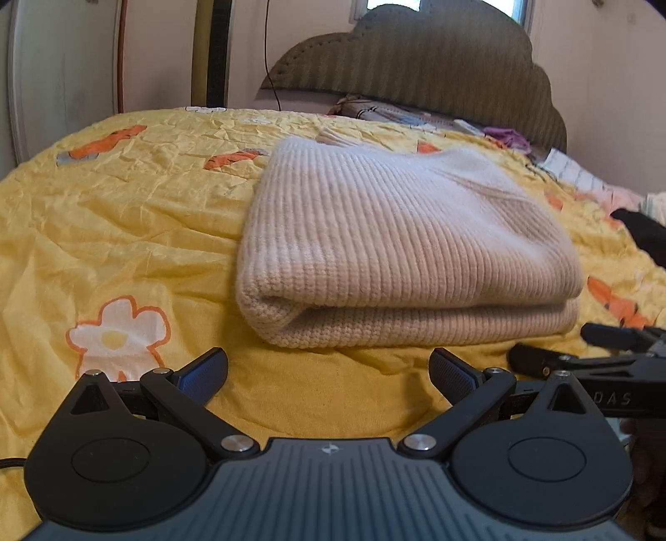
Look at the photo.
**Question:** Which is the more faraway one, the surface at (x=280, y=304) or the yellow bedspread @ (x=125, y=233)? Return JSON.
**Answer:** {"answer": "yellow bedspread @ (x=125, y=233)"}

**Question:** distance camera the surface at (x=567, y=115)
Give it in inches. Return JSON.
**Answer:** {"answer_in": 57.1}

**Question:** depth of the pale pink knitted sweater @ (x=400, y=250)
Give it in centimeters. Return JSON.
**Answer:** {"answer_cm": 14.7}

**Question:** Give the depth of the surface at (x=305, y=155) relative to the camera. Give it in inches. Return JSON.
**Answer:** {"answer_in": 8.6}

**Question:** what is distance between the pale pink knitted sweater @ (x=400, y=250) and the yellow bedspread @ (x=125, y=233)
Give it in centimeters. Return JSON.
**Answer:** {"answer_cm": 20.7}

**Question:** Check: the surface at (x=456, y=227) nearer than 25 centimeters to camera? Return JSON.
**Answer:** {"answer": true}

